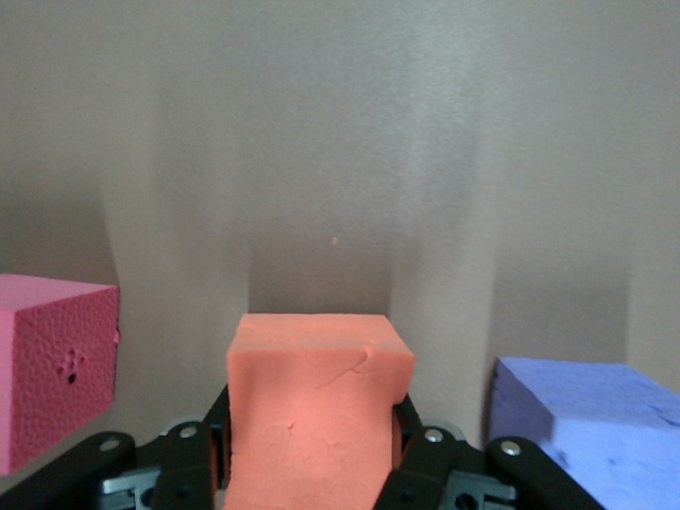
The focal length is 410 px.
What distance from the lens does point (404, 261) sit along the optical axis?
188mm

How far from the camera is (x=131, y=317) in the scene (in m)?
0.198

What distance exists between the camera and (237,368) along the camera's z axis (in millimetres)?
132

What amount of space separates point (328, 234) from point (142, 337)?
0.339ft

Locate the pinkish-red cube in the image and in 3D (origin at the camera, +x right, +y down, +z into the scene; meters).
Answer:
[53, 367], at (-0.114, 0.042, 0.161)

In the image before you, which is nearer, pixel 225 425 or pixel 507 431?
pixel 225 425

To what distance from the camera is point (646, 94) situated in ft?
0.576

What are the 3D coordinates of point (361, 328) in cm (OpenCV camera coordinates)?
(0.7, 2.7, 16.3)

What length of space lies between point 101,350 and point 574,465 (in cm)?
19.7

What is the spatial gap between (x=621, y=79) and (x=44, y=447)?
0.282 metres

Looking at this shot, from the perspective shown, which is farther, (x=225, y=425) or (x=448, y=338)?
(x=448, y=338)

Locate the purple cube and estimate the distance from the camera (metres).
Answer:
[584, 426], 0.135 metres

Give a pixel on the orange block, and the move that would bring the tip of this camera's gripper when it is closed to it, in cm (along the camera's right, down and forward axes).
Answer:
(313,415), offset (0.0, -1.0, -2.7)

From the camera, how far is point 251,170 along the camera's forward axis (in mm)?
188

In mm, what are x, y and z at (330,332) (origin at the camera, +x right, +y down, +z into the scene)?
(-5, 27, 156)

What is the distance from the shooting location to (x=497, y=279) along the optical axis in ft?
0.609

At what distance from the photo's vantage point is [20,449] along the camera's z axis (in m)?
0.149

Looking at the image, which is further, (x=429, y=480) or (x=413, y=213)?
(x=413, y=213)

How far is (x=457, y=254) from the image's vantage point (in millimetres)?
186

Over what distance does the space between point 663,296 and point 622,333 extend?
0.93 inches
